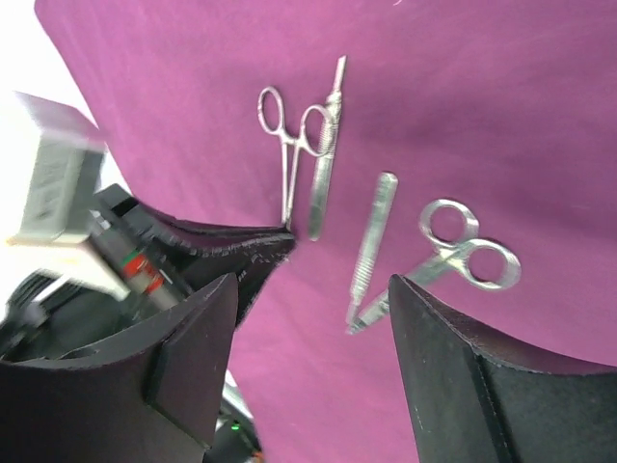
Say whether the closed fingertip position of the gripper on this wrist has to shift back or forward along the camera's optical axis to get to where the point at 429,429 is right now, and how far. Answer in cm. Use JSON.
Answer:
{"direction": "back", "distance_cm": 5.0}

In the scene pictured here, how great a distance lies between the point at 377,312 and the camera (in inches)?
9.94

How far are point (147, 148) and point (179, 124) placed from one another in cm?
7.6

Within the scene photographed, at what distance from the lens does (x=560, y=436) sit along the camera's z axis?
0.169 feet

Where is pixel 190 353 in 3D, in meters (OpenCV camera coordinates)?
(-0.031, 0.029, 0.094)

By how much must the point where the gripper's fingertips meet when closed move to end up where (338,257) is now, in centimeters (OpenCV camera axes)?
(1.6, -0.5, 10.5)

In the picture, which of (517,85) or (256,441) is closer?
(517,85)

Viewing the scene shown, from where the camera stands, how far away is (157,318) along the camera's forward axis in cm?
9.7

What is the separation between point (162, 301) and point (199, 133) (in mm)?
174

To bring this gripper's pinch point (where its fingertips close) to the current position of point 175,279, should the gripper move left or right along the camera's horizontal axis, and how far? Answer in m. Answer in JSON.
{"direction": "left", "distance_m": 0.063}

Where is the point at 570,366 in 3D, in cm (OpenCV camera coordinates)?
(4.1, 2.1, 6.0)

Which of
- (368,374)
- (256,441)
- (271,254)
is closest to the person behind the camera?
(271,254)

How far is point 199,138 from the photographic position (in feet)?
0.99

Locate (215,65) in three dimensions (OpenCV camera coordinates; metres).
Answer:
(-0.067, -0.115, 0.252)

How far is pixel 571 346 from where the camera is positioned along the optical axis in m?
0.17

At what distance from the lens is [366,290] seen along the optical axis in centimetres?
25.0

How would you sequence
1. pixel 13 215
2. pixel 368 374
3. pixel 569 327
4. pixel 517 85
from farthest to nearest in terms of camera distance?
pixel 368 374, pixel 569 327, pixel 517 85, pixel 13 215

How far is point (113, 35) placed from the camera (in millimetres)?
319

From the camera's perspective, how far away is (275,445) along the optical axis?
49.9 centimetres

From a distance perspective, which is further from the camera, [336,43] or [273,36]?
[273,36]

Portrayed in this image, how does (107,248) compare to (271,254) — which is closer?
(107,248)

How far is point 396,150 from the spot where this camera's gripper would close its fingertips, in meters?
0.09

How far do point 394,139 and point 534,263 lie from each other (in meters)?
0.09

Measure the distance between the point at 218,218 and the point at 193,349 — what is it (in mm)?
252

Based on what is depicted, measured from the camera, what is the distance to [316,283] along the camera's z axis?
0.28 meters

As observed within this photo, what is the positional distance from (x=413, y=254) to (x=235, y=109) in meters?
0.15

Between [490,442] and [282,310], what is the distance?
0.901ft
